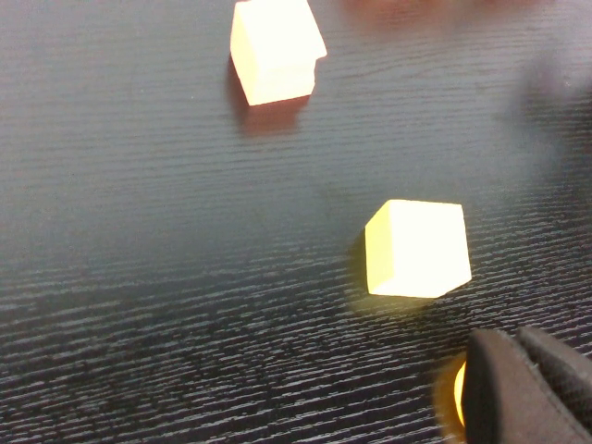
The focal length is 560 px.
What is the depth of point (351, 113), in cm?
32.0
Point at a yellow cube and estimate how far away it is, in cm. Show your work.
Location: (416, 240)
Edges: (365, 248), (467, 248)
Size in pixels = 467 − 365 = 102 px
Physical size ≈ 5.0 cm
Distance from the camera = focal length × physical size / size in pixels = 560 × 5.0 / 102 = 27.5 cm
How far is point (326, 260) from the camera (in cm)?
28.2
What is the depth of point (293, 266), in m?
0.277
